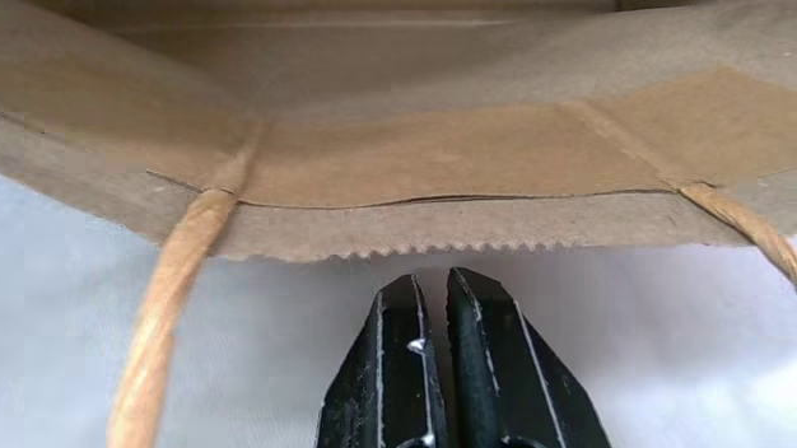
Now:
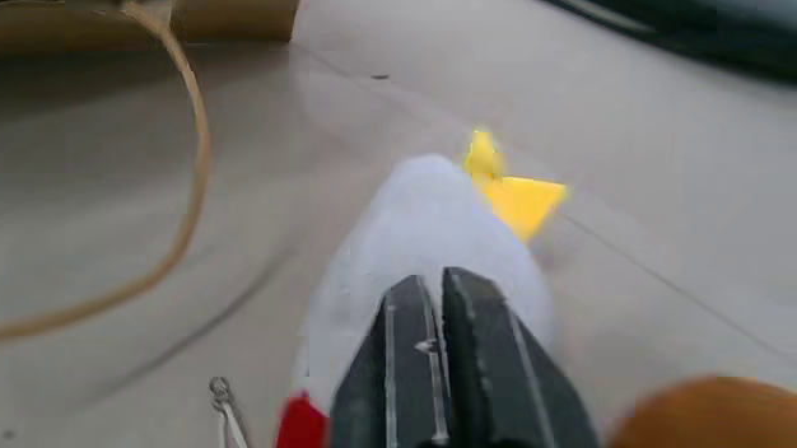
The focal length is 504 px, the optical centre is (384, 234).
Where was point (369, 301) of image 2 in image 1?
moved
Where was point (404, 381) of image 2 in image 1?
on the gripper
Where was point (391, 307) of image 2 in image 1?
on the gripper
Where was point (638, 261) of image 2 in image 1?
out of view
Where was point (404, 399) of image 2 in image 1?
on the gripper
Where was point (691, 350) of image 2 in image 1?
out of view
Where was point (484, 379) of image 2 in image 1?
on the gripper
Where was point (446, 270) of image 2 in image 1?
on the gripper
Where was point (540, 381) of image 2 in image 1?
on the gripper
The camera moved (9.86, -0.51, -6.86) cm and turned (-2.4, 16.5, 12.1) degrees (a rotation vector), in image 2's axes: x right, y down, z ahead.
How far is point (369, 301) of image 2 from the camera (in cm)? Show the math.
In image 1: it moved, so can't triangulate
Depth by eye ≈ 10.5 cm
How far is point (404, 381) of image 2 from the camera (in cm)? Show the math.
In image 1: it moves with the camera, so can't triangulate
Depth by eye ≈ 6.5 cm
